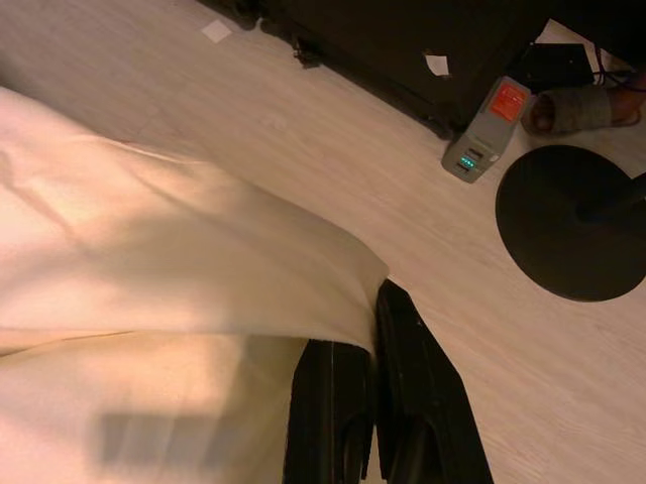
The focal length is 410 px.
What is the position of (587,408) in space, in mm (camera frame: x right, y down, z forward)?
(459, 296, 711)

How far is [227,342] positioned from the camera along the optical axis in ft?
0.350

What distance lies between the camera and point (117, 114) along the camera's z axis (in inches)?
31.66

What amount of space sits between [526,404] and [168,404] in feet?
2.509

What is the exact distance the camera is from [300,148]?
813 millimetres

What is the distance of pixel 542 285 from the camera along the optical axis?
761 mm

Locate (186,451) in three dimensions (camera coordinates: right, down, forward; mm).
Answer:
(-32, 51, 98)

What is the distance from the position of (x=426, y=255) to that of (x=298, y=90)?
42.7 cm

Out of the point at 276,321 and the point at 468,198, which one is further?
the point at 468,198

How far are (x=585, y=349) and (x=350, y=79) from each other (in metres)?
0.681

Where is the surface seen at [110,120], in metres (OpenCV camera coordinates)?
(-0.412, -0.228, 0.799)

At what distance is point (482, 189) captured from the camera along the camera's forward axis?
825 millimetres

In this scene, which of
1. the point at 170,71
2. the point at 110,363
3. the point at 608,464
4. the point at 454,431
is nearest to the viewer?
the point at 454,431

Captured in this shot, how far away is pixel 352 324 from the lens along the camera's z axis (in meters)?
0.078

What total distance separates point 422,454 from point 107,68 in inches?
38.19

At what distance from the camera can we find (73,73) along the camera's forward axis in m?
0.825

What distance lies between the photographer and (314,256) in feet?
0.282

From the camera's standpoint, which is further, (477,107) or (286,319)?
(477,107)

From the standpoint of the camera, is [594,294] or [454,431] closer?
[454,431]

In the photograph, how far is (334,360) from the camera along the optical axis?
0.072m

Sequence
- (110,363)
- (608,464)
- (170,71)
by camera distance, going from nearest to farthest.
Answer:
(110,363) < (608,464) < (170,71)

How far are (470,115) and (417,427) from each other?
0.777m

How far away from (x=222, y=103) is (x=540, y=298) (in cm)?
72.3
